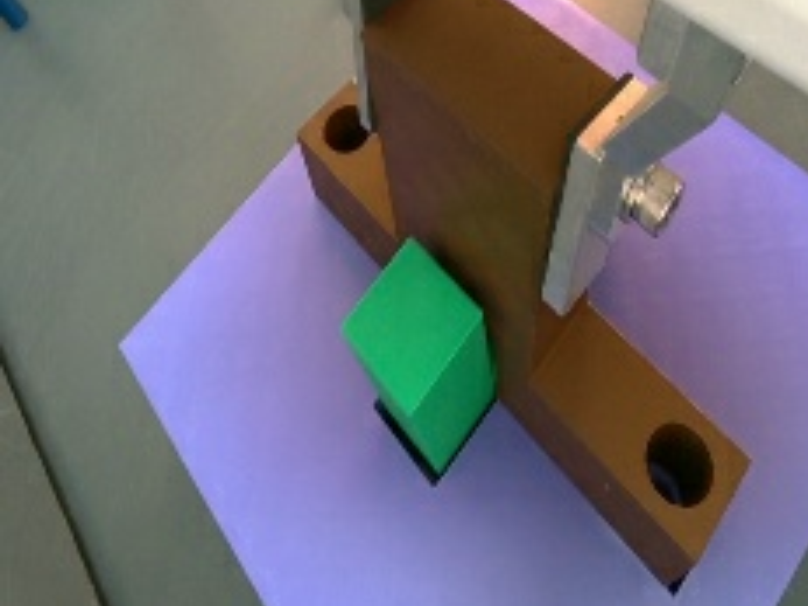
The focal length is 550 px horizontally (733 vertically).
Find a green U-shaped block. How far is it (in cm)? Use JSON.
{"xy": [414, 331], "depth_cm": 15.6}
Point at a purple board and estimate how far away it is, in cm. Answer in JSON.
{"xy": [491, 600], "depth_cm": 18.1}
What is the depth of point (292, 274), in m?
0.233
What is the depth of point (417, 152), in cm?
15.4
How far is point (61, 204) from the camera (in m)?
0.338
